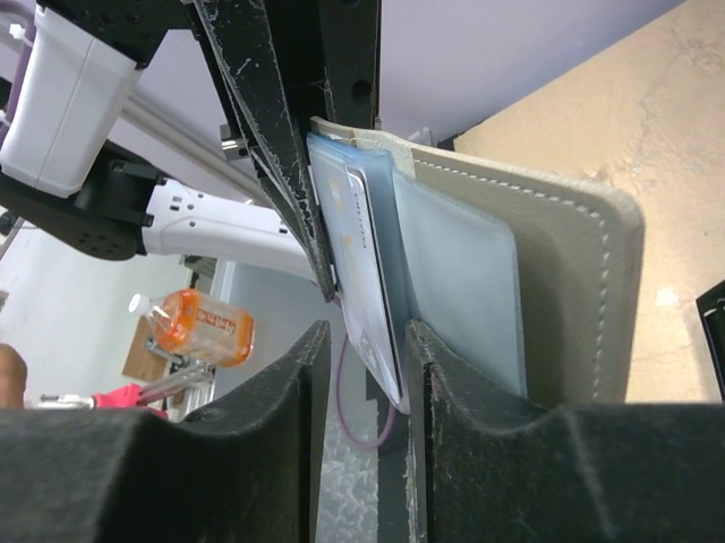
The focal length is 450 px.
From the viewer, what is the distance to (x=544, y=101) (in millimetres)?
580

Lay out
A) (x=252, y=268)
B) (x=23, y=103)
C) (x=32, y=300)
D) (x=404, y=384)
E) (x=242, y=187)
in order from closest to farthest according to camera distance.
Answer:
1. (x=404, y=384)
2. (x=23, y=103)
3. (x=242, y=187)
4. (x=252, y=268)
5. (x=32, y=300)

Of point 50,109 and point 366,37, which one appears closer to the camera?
point 366,37

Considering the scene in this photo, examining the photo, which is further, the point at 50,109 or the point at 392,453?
the point at 392,453

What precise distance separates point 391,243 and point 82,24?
22.6 centimetres

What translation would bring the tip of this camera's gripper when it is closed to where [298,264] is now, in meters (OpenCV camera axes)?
(-0.073, -0.030, 0.313)

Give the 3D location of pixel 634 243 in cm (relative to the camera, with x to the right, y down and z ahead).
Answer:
(4.2, -0.5, 7.0)

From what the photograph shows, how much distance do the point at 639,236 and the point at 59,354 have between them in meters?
2.904

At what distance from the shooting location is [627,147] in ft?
1.553

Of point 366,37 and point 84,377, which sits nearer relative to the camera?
point 366,37

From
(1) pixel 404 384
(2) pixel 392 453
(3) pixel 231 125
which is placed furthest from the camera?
(2) pixel 392 453

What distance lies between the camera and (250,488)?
57 mm

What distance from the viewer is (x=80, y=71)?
26.5cm

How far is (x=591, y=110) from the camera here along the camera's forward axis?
524mm

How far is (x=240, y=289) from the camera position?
3.016 feet

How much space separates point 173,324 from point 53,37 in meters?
0.505

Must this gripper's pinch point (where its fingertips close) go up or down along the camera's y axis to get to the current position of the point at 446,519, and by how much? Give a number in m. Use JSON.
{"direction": "down", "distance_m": 0.025}

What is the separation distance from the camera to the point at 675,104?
45.6 cm

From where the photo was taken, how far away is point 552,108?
0.566 meters

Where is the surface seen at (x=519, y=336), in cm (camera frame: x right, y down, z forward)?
(3.1, 1.2, 9.2)

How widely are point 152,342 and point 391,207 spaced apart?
2952mm

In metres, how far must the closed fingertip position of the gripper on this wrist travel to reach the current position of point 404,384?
0.025

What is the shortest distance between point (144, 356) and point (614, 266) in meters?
2.996

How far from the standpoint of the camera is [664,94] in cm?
46.9

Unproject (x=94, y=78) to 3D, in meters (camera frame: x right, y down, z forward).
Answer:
(-0.169, -0.122, 0.269)

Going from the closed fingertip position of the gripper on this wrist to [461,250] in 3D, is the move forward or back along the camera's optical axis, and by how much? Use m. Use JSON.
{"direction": "back", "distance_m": 0.046}

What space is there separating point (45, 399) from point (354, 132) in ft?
3.656
